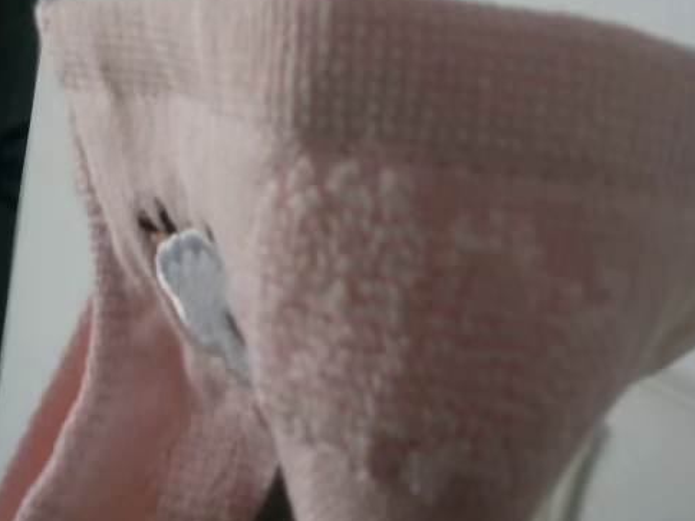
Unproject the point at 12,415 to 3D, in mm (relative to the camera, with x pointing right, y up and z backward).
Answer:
(-324, -150, -840)

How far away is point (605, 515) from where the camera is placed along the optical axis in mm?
105

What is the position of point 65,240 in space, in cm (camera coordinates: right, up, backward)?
(-24.8, 1.8, -76.2)

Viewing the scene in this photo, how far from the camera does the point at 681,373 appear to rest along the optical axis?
28.9cm

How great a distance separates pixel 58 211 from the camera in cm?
78.4

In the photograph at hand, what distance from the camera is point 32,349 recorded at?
808 millimetres

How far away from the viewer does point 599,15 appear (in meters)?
0.322

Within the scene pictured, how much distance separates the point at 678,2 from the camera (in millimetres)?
297

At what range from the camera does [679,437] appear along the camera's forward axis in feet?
0.945

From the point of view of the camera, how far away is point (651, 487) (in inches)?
11.56

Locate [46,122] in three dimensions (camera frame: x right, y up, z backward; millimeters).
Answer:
(-285, 130, -822)

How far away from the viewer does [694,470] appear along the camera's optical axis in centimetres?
28.3
